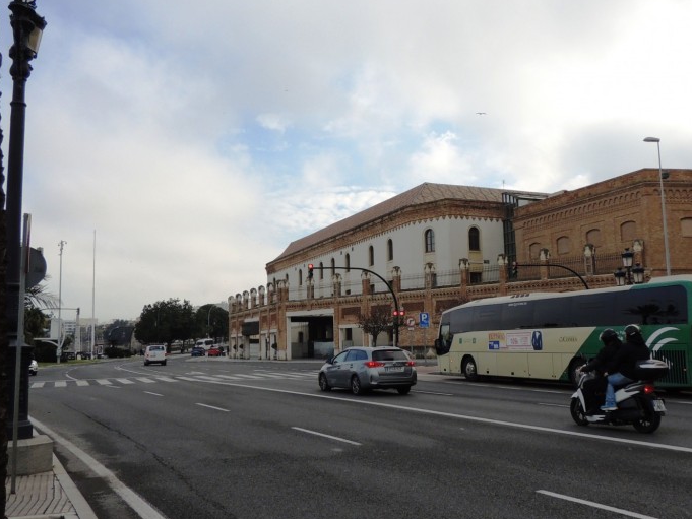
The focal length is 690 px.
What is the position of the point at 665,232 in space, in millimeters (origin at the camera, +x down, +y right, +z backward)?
(-1491, 17428, -37824)

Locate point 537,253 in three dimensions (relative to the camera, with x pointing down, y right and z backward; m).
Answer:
(-0.45, 14.57, -52.68)

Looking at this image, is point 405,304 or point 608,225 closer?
point 608,225

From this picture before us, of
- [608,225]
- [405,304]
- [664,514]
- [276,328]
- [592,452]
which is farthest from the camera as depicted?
[276,328]

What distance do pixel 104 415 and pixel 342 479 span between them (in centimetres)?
1060

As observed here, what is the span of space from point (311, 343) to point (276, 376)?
37.3 metres

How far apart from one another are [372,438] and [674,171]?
38628mm

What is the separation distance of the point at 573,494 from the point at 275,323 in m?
65.1

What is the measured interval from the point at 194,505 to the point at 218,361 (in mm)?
68797

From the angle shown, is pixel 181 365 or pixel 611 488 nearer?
pixel 611 488

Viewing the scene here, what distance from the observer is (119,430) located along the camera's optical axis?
1396cm

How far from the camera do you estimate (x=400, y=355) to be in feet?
71.6

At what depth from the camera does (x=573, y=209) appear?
1929 inches

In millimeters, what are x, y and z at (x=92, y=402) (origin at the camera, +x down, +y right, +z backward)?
(4397, -7759, -20941)

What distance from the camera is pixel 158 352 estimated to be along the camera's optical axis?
61056 millimetres

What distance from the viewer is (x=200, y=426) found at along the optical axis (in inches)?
548

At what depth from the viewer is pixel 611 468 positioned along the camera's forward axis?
8.58 m

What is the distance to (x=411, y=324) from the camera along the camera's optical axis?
51.1 metres

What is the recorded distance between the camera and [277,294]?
71.1 meters

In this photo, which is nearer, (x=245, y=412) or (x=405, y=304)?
(x=245, y=412)

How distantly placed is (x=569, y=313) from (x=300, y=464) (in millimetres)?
15530

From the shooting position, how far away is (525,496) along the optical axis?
7190 mm

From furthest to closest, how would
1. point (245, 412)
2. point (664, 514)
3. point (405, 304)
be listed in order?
point (405, 304), point (245, 412), point (664, 514)
